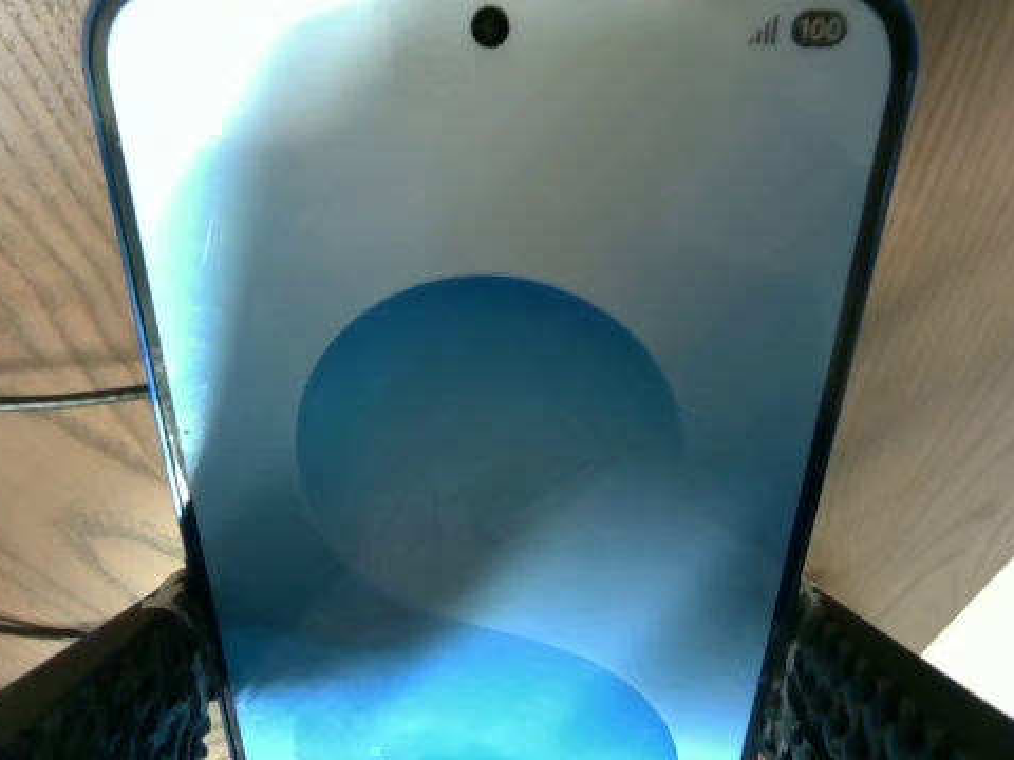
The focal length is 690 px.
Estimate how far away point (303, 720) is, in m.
0.096
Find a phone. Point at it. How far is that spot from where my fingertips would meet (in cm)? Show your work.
Where the fingertips would meet: at (490, 623), depth ≈ 9.5 cm
Phone: at (499, 220), depth ≈ 6.9 cm
Ahead = object depth - fingertip depth = 6.9 - 9.5 = -2.6 cm
Right of the fingertips ≈ 0.1 cm
Down from the fingertips ≈ -5.0 cm
Distance = √(ahead² + right² + down²) = √((-2.6)² + 0.1² + (-5.0)²) = 5.6 cm
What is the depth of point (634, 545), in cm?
8.4
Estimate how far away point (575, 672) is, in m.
0.092
